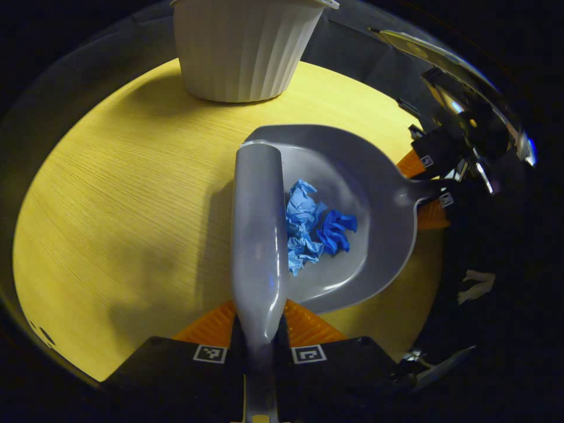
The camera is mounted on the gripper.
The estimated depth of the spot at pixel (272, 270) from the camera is 10.1 centimetres.
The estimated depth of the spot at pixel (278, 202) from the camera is 11.9 centimetres.
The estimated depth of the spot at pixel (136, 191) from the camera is 17.4 centimetres.
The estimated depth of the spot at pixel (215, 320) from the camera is 9.0 centimetres.
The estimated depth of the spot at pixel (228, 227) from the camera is 18.7 centimetres.
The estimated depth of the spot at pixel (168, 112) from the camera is 22.6 centimetres.
